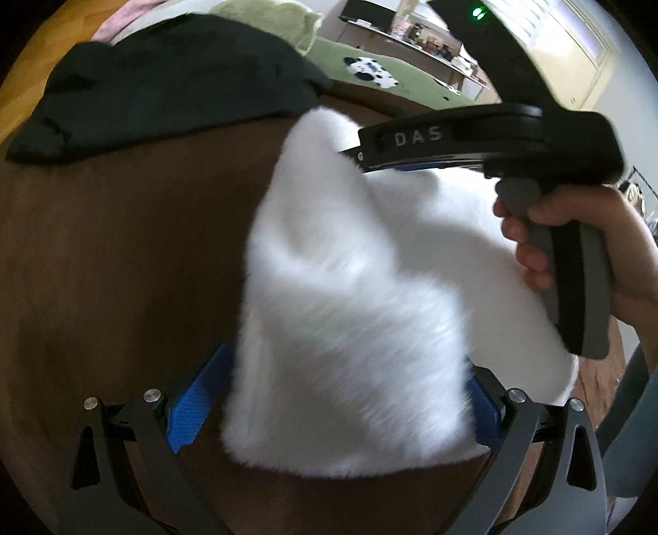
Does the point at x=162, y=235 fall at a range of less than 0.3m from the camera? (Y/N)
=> Y.
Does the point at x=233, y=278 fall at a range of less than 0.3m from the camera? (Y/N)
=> Y.
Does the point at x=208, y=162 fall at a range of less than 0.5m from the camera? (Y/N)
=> Y.
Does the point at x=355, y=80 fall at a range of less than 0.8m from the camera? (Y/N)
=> Y.
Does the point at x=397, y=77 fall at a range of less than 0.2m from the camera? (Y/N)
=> N.
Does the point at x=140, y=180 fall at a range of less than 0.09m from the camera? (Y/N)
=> N.
